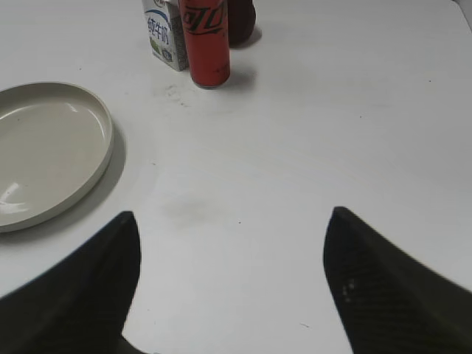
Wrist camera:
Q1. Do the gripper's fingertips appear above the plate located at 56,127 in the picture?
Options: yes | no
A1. no

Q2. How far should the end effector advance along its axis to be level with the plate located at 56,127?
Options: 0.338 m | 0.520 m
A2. 0.338 m

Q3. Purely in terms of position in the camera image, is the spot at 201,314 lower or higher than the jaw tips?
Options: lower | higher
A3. lower

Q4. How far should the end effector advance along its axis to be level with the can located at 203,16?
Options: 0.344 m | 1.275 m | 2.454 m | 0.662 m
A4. 0.344 m

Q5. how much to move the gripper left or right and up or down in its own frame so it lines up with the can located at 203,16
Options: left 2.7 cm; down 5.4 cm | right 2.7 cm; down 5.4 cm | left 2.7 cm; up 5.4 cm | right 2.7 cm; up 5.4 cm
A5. left 2.7 cm; up 5.4 cm

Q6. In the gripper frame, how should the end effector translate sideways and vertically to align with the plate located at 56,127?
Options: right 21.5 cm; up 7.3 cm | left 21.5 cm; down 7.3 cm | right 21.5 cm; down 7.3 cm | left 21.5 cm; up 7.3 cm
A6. left 21.5 cm; down 7.3 cm

